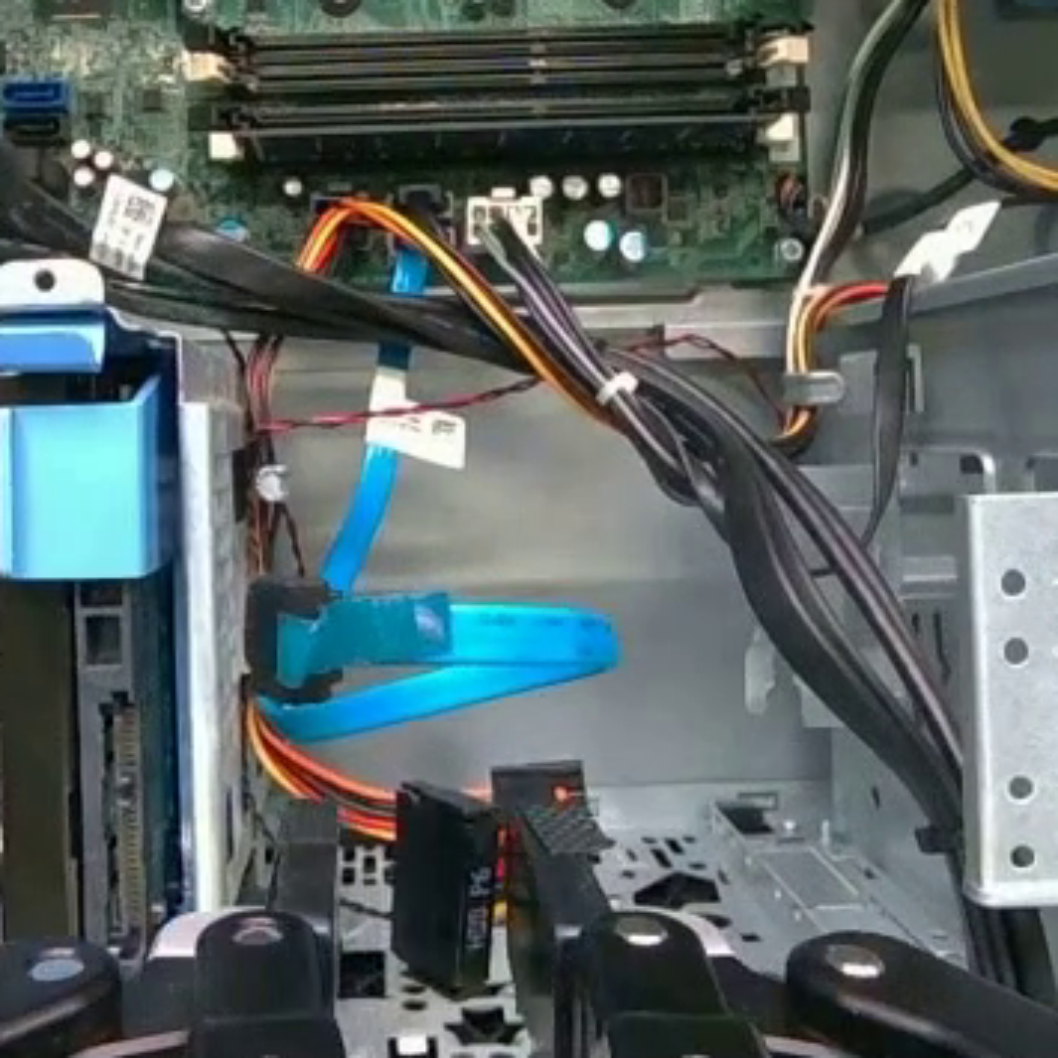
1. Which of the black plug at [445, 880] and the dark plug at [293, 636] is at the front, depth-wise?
the black plug
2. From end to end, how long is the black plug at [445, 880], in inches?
1.0 in
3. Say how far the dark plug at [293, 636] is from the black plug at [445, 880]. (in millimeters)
98 mm
